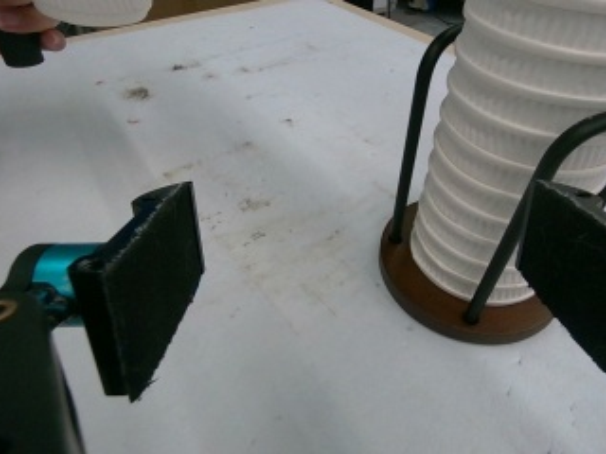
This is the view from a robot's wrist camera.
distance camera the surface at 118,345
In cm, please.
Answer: 7.2 cm
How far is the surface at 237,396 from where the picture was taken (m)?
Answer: 0.192 m
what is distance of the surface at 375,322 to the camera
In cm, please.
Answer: 21.9 cm
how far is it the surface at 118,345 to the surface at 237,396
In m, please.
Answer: 0.133 m
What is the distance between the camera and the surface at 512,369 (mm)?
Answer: 197 mm
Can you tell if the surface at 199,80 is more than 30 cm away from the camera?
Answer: yes
